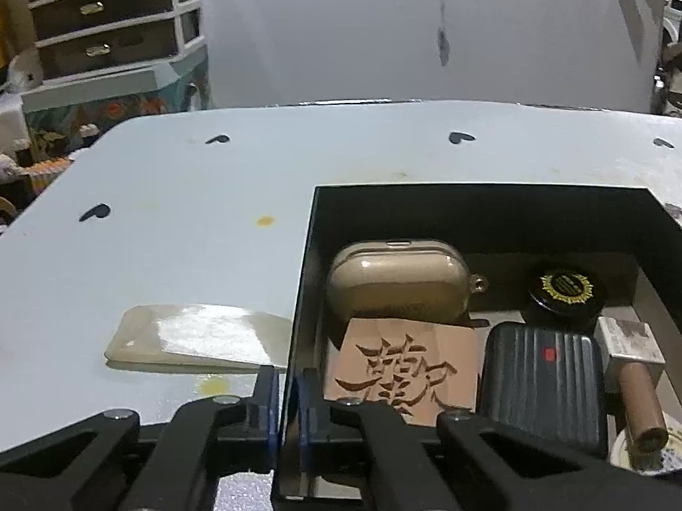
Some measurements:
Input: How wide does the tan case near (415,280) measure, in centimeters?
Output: ~4.0 centimeters
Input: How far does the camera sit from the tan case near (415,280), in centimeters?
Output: ~23.6 centimeters
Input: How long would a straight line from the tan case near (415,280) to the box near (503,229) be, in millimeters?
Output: ~67 millimeters
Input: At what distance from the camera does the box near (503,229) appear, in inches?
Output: ~10.1 inches
